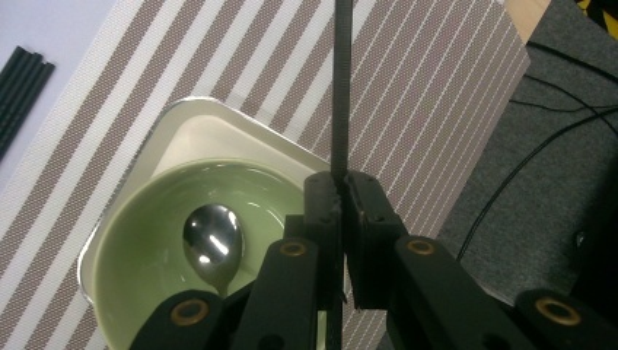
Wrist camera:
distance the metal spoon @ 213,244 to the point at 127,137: 0.095 m.
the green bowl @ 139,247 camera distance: 0.171 m.
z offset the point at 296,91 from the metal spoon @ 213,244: 0.031 m.
